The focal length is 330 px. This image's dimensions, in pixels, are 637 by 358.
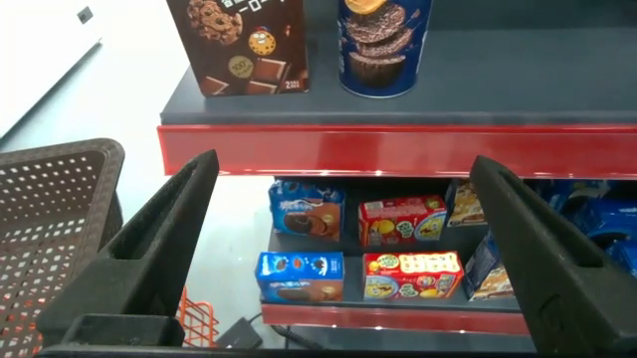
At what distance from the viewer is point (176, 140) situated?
241 mm

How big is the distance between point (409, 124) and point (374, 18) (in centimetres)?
7.5

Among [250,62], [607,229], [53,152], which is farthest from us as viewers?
[607,229]

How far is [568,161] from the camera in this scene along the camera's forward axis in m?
0.230

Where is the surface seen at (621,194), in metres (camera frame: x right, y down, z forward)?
(0.461, 0.017, 0.490)

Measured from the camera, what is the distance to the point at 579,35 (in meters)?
0.299

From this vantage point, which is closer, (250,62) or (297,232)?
(250,62)

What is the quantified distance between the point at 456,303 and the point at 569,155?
34.3 cm

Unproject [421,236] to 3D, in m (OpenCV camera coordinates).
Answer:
(0.178, 0.092, 0.563)

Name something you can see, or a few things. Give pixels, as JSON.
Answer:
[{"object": "brown mesh basket", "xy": [50, 199]}]

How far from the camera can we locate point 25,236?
1.096 ft

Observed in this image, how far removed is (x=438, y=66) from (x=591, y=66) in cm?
12.3

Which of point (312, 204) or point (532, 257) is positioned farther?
point (312, 204)

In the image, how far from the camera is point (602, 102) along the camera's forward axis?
231mm

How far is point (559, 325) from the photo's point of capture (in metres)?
0.078

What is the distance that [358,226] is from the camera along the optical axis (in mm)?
589

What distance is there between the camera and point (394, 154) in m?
0.236

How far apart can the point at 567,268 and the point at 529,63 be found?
25.5 centimetres
